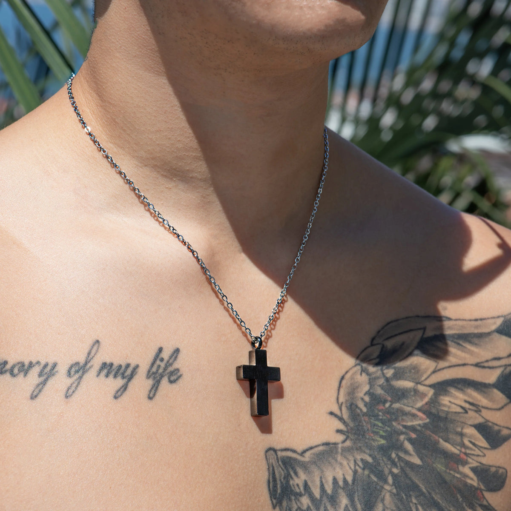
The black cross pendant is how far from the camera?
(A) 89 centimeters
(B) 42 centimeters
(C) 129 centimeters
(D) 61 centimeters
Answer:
(B)
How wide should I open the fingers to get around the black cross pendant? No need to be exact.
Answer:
2 centimeters
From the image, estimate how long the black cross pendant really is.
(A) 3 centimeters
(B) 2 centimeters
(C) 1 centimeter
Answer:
(A)
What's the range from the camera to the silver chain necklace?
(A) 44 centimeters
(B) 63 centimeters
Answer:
(A)
